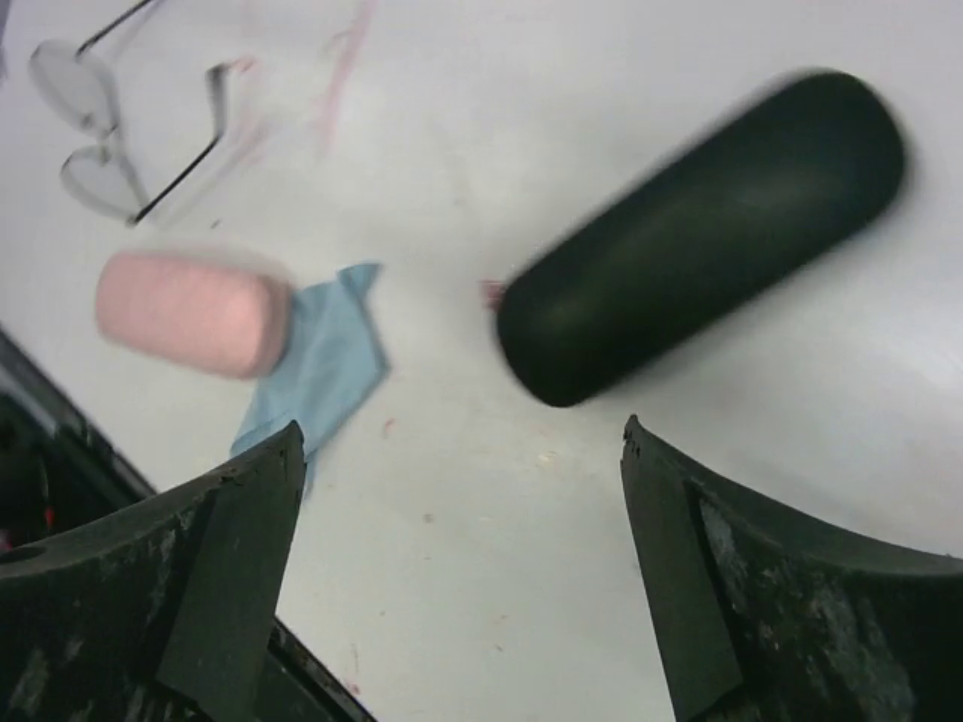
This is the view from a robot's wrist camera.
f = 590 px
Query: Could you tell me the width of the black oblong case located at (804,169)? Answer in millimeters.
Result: Approximately 55 millimeters.
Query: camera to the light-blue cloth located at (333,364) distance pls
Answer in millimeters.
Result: That's 318 millimeters.
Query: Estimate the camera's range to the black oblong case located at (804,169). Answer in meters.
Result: The camera is 0.190 meters from the black oblong case located at (804,169).
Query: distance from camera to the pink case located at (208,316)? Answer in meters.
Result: The pink case located at (208,316) sits about 0.327 meters away.
